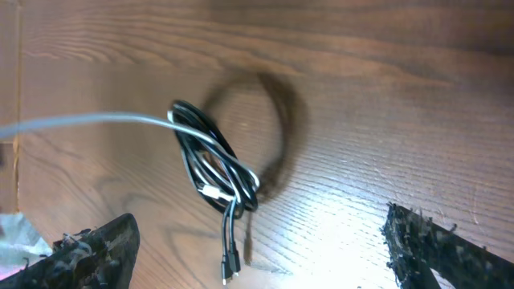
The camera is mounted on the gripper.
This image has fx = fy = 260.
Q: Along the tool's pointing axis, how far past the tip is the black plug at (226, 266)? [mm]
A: 113 mm
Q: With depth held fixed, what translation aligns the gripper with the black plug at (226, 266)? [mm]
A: 29 mm to the left / 149 mm down
